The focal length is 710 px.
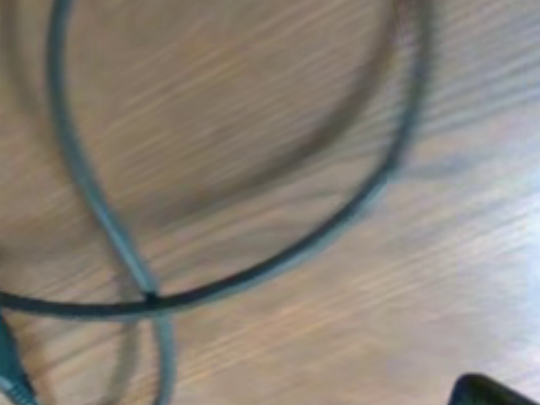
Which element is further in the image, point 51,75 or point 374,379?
point 374,379

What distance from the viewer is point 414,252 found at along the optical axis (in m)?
0.254

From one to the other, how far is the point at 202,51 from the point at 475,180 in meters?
0.096

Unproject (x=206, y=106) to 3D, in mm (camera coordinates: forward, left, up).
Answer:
(238, 21, 32)

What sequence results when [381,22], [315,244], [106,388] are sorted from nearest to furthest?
[381,22], [315,244], [106,388]

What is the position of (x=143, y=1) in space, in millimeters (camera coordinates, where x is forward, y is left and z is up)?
(226, 41, 66)

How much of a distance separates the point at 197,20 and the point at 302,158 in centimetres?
5.7

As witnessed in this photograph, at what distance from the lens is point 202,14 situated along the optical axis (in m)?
0.228

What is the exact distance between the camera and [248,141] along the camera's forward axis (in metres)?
0.241

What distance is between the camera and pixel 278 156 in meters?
0.243

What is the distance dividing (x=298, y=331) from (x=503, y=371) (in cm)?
6.9

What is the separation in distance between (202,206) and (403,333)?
82mm

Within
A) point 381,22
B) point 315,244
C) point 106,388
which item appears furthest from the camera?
point 106,388

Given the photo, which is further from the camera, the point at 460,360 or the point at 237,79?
the point at 460,360

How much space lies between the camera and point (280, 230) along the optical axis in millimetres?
252

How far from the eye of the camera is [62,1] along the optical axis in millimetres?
225

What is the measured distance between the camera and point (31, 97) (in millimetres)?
236

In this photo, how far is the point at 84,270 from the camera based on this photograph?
25.7 cm

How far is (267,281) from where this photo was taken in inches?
10.16

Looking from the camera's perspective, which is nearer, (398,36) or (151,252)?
(398,36)

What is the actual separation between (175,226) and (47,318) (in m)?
0.064

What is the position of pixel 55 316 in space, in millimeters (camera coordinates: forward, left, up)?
(263, 81, -44)

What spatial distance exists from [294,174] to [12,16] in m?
0.109
